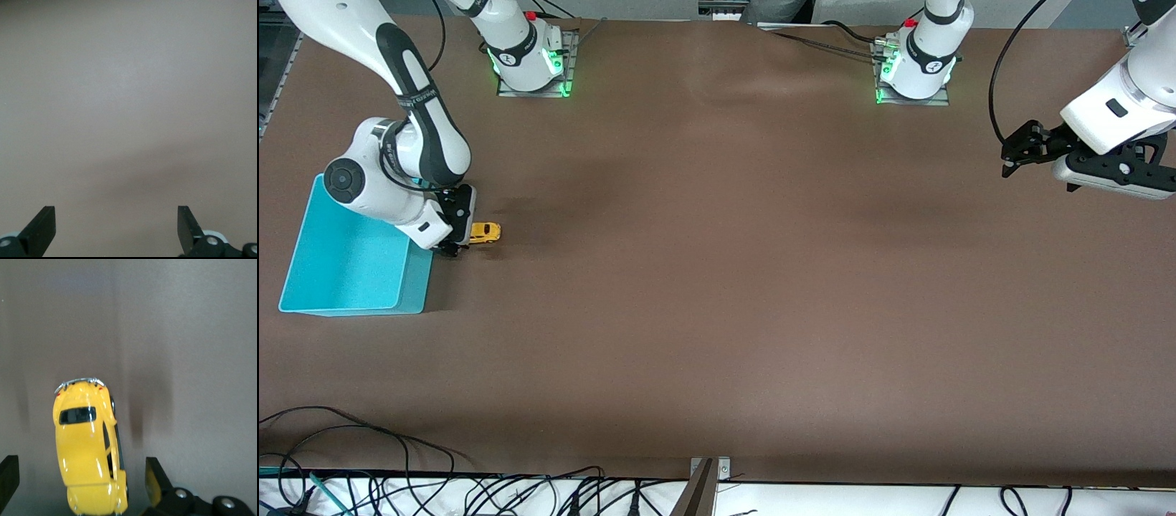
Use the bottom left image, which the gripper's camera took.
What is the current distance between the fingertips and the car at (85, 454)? The car at (85, 454) is 22 millimetres away.
